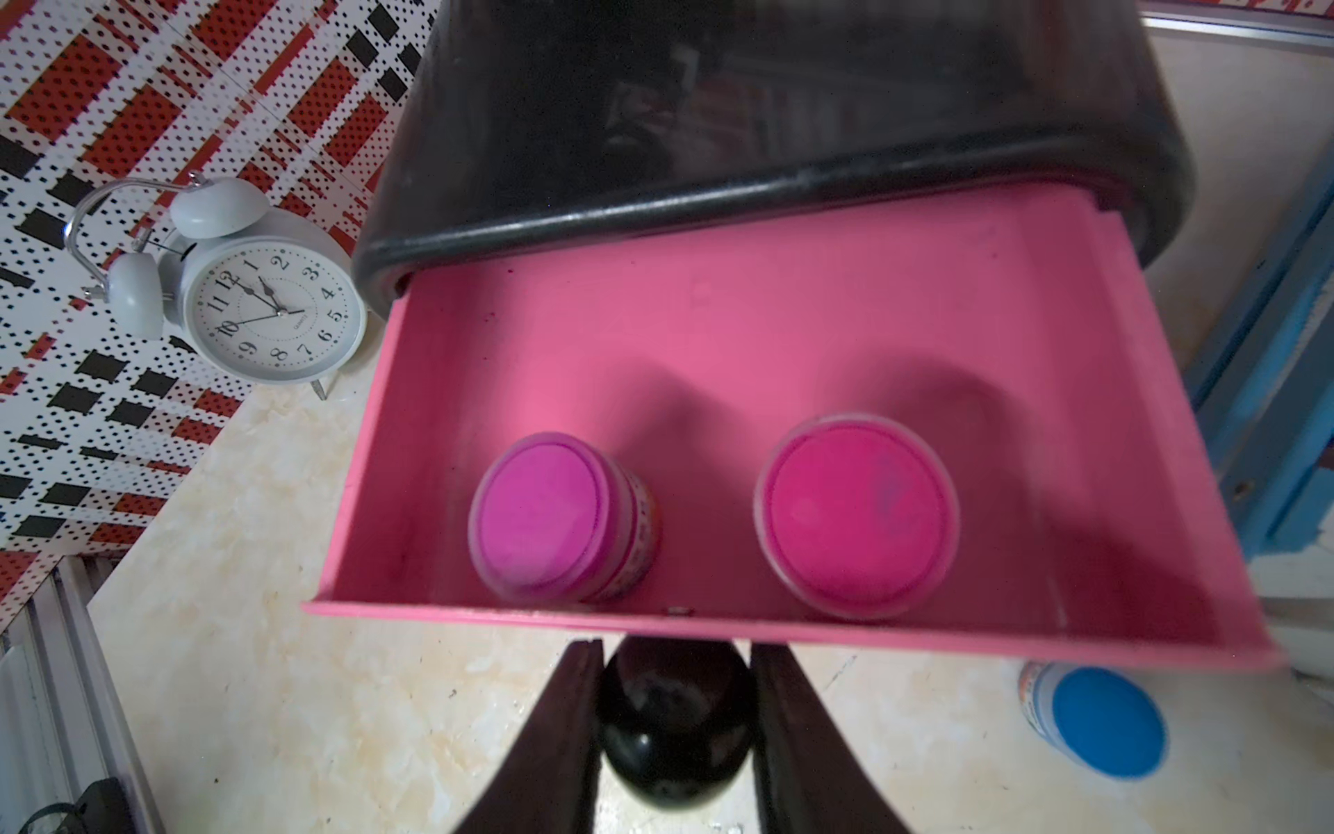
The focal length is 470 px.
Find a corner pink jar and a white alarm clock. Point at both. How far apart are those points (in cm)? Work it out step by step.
Corner pink jar: pixel (854, 491), depth ≈ 8.0 cm
White alarm clock: pixel (247, 285), depth ≈ 31.4 cm
Gap in the image plane ≈ 33.0 cm
Depth gap = 31.4 − 8.0 = 23.4 cm
Distance = √(gap in the image plane² + depth gap²) = √(33.0² + 23.4²) = 40.5 cm
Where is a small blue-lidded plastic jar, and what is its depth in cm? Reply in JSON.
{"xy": [1095, 716], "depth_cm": 16.1}
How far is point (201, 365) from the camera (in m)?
0.439
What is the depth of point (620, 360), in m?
0.139
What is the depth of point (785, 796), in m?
0.064
